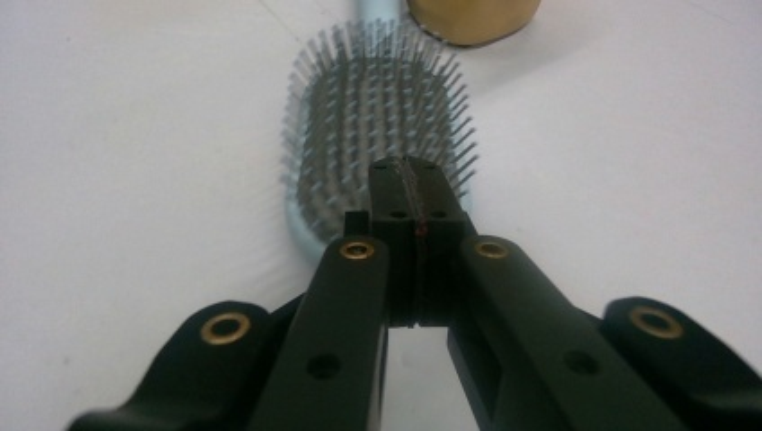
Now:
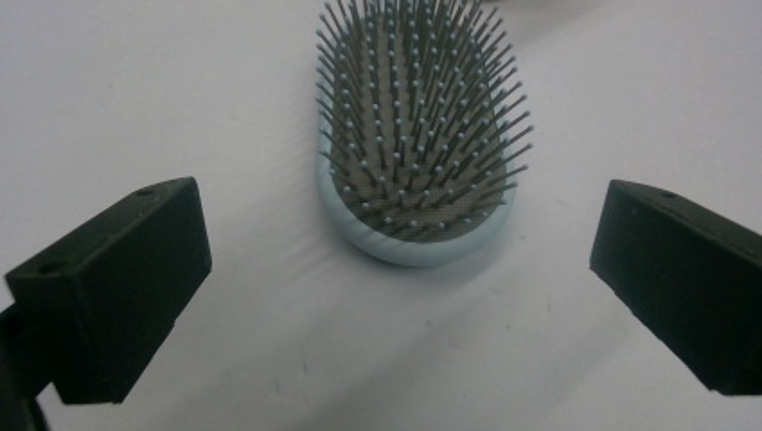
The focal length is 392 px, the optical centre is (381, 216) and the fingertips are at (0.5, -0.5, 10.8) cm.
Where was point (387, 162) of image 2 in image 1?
[353, 199]
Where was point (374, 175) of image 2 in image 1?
[341, 211]
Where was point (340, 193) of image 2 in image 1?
[308, 223]
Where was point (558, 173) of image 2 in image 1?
[518, 203]
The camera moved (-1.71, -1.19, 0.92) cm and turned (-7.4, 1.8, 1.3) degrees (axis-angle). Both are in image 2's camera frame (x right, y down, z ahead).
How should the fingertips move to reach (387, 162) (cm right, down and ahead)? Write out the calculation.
Match in image 1: (353, 199)
Lens distortion: small
Without the rotation = (353, 199) rotated by (7.4, -1.8, -1.3) degrees = (339, 148)
Parallax in x = 339 − 387 = -48 px
Pixels from centre = 339 − 381 = -42 px
Depth = (focal length × move right − pixels from centre × move ahead) ÷ parallax = (392 × (-1.71) − (-42) × 0.92) ÷ (-48) = (-670.32 − (-38.64)) ÷ (-48) = -631.68 ÷ (-48) = 13.2 cm
Right of the camera = (x − centre x) × depth ÷ focal length = (387 − 381) × 13.2 ÷ 392 = 0.2 cm
Down from the camera = (y − centre y) × depth ÷ focal length = (162 − 216) × 13.2 ÷ 392 = -1.8 cm
From the fingertips = (right, down, depth) − fingertips = (0.2, -1.8, 13.2) − (0.5, -0.5, 10.8) = (-0.3, -1.3, 2.4) cm
Between the fingers? no
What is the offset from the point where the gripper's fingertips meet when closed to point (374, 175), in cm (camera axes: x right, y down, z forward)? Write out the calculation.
Match in image 1: (341, 211)
Lens distortion: small
Without the rotation = (341, 211) rotated by (7.4, -1.8, -1.3) degrees = (327, 161)
Parallax in x = 327 − 374 = -47 px
Pixels from centre = 327 − 381 = -54 px
Depth = (focal length × move right − pixels from centre × move ahead) ÷ parallax = (392 × (-1.71) − (-54) × 0.92) ÷ (-47) = (-670.32 − (-49.68)) ÷ (-47) = -620.64 ÷ (-47) = 13.2 cm
Right of the camera = (x − centre x) × depth ÷ focal length = (374 − 381) × 13.2 ÷ 392 = -0.2 cm
Down from the camera = (y − centre y) × depth ÷ focal length = (175 − 216) × 13.2 ÷ 392 = -1.4 cm
From the fingertips = (right, down, depth) − fingertips = (-0.2, -1.4, 13.2) − (0.5, -0.5, 10.8) = (-0.7, -0.9, 2.4) cm
Between the fingers? no
